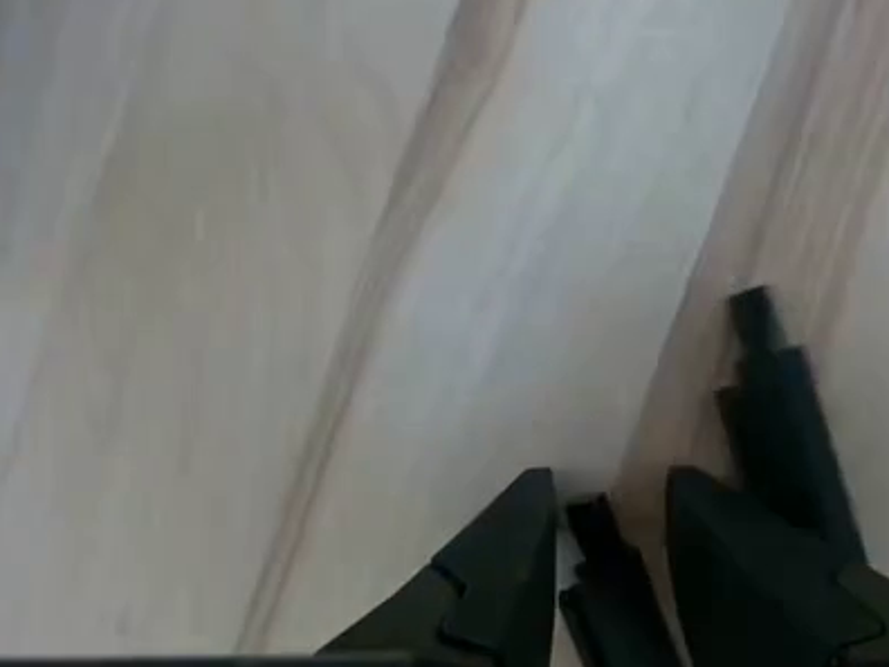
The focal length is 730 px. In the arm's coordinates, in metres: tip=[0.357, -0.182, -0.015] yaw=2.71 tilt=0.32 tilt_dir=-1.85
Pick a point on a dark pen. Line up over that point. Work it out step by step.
Dark pen: pixel (605, 605)
Spot straight below the gripper: (604, 491)
Offset right in the image ~ -0.001 m
Offset up in the image ~ -0.012 m
Image right, in the arm's axes = (cos(yaw), sin(yaw)) = (cos(2.71), sin(2.71)) = (-0.908, 0.418)
Image up, in the arm's axes = (-sin(yaw), cos(yaw)) = (-0.418, -0.908)
Move = offset right * image right + offset up * image up = -0.001 * (-0.908, 0.418) + (-0.012) * (-0.418, -0.908) = (0.006, 0.010) m
New position = tip + move = (0.357, -0.182) + (0.006, 0.010) = (0.363, -0.172) m
Distance to move = sqrt(0.006**2 + 0.010**2) = 0.012 m
Lined up already (within 0.02 m)? 0.012 < 0.02, so yes
